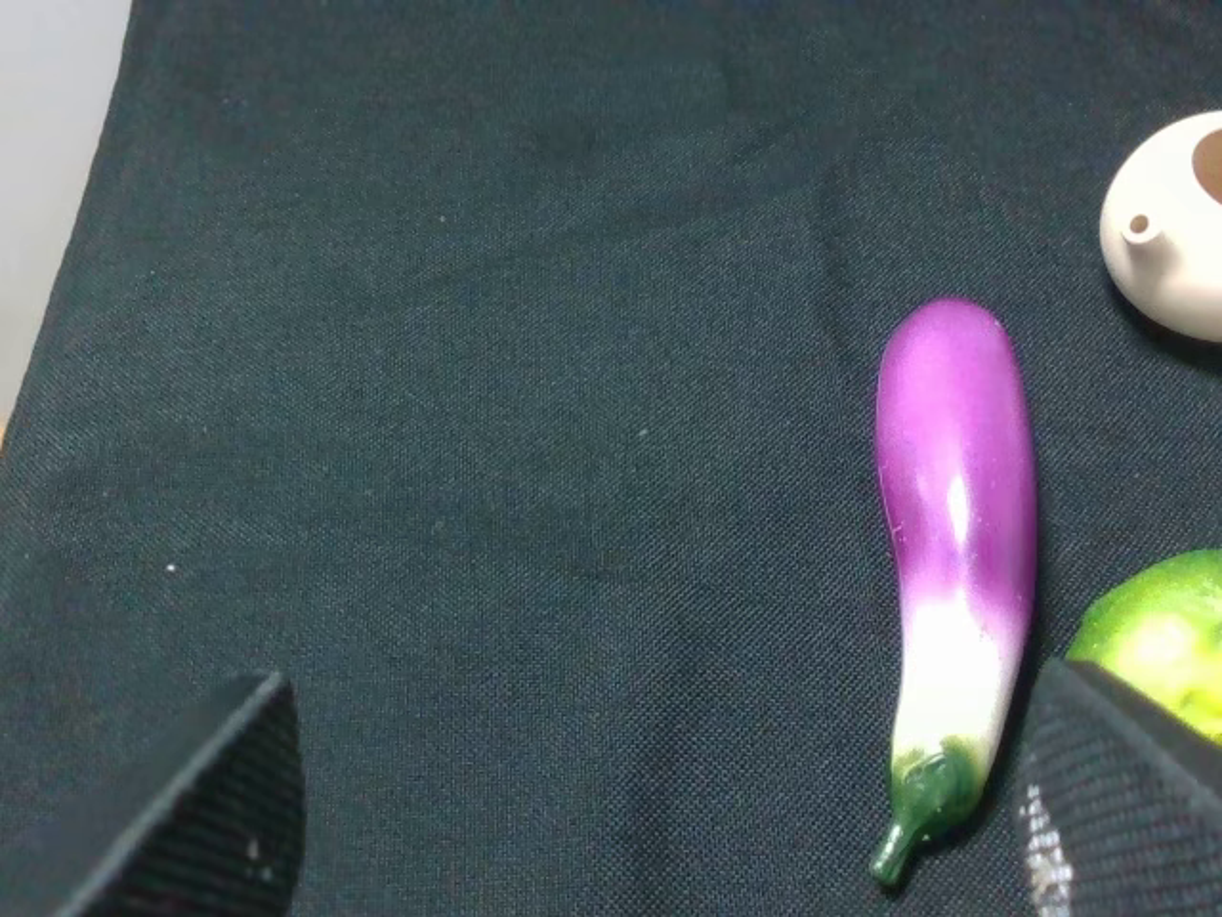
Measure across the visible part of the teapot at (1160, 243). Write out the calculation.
Physical size ~ 7.0 cm
Opposite edges: (1160, 130), (1160, 323)
Apparent size = 323 - 130 = 193 px
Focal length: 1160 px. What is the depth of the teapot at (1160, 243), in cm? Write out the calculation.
Depth = focal length * physical size / apparent size = 1160 * 7.0 / 193 = 42.1 cm
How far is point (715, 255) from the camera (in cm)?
46.6
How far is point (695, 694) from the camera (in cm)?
36.9
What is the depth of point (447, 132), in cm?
50.6
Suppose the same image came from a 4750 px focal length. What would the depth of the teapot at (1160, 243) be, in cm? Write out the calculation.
Depth = focal length * physical size / apparent size = 4750 * 7.0 / 193 = 172.3 cm
